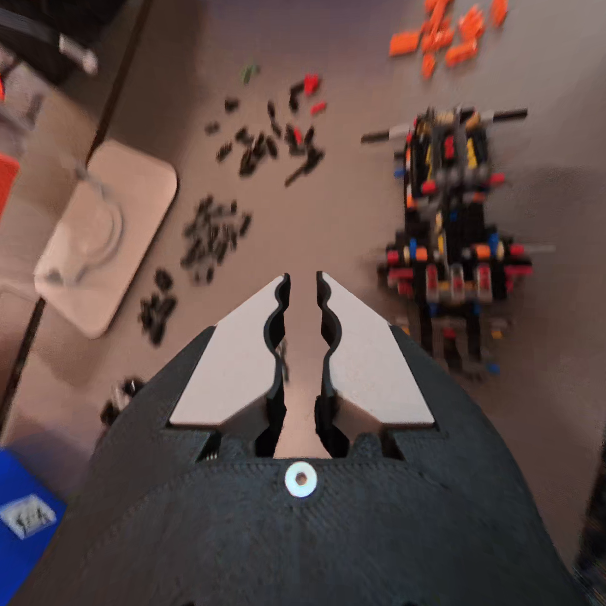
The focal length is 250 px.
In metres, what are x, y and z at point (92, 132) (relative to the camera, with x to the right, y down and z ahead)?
(-0.304, -0.247, 0.368)

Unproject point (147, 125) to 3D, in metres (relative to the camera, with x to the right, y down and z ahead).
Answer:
(-0.205, -0.234, 0.335)

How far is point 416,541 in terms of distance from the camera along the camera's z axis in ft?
0.137

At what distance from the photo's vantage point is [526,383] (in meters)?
0.182

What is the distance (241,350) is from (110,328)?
0.308 m

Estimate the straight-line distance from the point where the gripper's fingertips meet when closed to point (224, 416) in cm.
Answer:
10.0

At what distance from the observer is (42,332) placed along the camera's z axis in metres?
0.344

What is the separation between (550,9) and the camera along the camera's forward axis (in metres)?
0.210

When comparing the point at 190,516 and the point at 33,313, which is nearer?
the point at 190,516

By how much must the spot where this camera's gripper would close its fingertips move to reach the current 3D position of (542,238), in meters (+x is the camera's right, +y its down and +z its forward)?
(0.179, -0.033, 0.039)

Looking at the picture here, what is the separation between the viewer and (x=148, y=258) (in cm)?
30.4

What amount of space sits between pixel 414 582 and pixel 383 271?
18.2cm

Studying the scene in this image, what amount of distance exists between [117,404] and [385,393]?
32.2 cm

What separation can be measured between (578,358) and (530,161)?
0.152 metres

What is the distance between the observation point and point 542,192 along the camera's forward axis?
194mm

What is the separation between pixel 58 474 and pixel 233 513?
41.1cm

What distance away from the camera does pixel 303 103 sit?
0.882ft

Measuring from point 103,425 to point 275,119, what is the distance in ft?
1.291

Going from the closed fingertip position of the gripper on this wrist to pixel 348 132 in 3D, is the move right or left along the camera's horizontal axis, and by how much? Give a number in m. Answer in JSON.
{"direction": "right", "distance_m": 0.045}

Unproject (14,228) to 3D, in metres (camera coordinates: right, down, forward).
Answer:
(-0.448, -0.115, 0.394)

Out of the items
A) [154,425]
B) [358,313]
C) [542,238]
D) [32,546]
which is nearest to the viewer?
[154,425]

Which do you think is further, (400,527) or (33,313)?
(33,313)

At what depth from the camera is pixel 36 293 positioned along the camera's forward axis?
35.7 centimetres

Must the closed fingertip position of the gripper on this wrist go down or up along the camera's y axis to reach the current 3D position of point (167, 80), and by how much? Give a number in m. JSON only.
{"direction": "up", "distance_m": 0.278}

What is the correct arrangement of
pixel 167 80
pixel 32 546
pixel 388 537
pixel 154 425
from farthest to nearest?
pixel 167 80 → pixel 32 546 → pixel 154 425 → pixel 388 537

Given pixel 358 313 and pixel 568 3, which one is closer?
pixel 358 313

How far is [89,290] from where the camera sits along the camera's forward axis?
1.054 ft
